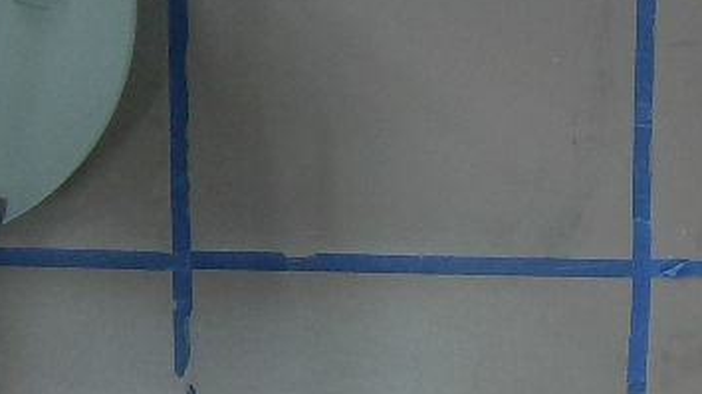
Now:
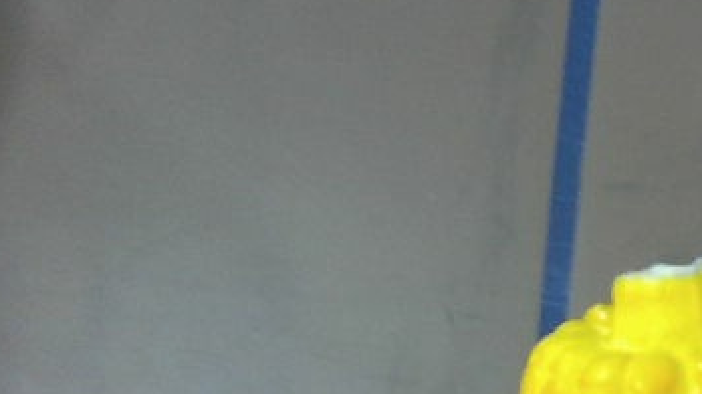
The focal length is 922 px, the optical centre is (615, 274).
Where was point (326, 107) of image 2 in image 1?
[480, 5]
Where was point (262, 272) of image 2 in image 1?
[446, 120]
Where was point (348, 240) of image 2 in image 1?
[501, 94]
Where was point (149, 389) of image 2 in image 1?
[374, 207]
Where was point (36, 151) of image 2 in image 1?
[285, 51]
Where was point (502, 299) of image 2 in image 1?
[608, 125]
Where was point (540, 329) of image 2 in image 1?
[634, 143]
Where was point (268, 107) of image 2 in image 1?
[441, 9]
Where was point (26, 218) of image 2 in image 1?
[281, 98]
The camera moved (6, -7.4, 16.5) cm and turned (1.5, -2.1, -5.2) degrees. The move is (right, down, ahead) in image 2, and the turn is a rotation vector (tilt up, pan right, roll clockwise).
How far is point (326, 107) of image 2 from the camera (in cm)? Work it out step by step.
Match in image 1: (480, 5)
Lens distortion: small
Corrected for the turn = (480, 5) rotated by (-1.5, 2.1, 5.2) degrees = (539, 23)
Parallax in x = 539 − 326 = 213 px
Pixels from centre = 539 − 615 = -76 px
Depth = (focal length × move right − pixels from centre × move ahead) / parallax = (922 × 6 − (-76) × 16.5) / 213 = (5532 − (-1254)) / 213 = 6786 / 213 = 31.9 cm
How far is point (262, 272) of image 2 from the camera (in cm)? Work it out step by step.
Match in image 1: (446, 120)
Lens distortion: small
Corrected for the turn = (446, 120) rotated by (-1.5, 2.1, 5.2) degrees = (495, 132)
Parallax in x = 495 − 262 = 233 px
Pixels from centre = 495 − 615 = -120 px
Depth = (focal length × move right − pixels from centre × move ahead) / parallax = (922 × 6 − (-120) × 16.5) / 233 = (5532 − (-1980)) / 233 = 7512 / 233 = 32.2 cm
